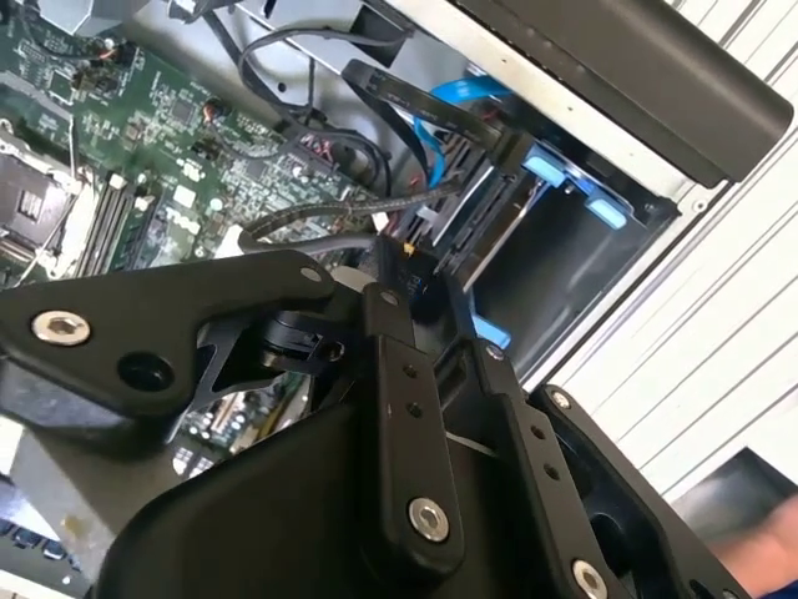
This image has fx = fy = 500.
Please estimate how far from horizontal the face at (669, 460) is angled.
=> 0°.
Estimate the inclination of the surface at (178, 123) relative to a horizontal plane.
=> 4°.
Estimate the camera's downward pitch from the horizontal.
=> 63°.
